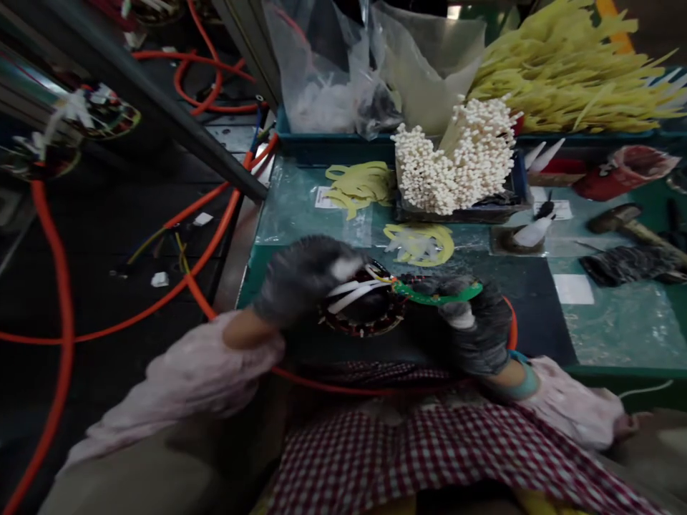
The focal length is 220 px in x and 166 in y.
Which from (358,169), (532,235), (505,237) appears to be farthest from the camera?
(358,169)

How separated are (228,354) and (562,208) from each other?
0.566 m

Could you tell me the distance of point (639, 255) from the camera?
29.1cm

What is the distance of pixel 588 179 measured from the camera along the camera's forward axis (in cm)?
34.1

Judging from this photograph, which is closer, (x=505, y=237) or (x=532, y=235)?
(x=532, y=235)

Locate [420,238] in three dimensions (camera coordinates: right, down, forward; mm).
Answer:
(133, -44, 372)

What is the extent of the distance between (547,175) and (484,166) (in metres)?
0.213

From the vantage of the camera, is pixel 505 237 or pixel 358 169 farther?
pixel 358 169

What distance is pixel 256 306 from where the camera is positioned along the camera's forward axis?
0.227m

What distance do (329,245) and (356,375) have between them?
33.3 cm

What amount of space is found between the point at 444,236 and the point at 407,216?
0.076m

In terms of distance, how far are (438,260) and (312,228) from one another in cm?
23.1

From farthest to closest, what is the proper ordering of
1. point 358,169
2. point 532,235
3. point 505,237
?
point 358,169 > point 505,237 > point 532,235

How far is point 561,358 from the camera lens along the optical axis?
0.946 feet

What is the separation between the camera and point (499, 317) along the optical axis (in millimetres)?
191

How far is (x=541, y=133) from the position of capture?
30.8 cm

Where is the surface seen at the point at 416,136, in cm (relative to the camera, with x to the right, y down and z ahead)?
(8.9, -19.5, 26.5)

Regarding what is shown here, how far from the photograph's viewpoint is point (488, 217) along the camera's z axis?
13.74 inches

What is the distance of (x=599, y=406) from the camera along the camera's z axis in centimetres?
19.5

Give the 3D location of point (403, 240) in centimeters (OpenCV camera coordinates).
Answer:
(10.4, -3.8, 37.4)

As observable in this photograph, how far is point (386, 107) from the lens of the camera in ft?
1.016

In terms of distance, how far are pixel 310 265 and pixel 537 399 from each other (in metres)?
0.291
